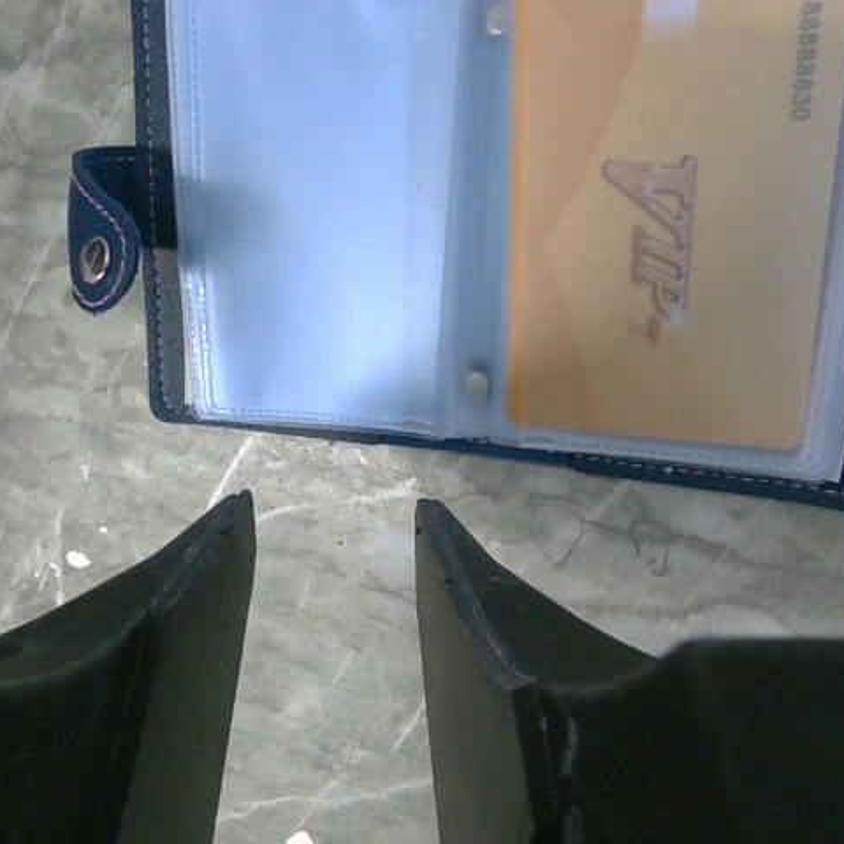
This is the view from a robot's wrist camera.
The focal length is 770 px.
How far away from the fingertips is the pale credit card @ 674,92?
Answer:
9.8 cm away.
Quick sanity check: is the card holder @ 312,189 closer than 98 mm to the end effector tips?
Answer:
Yes
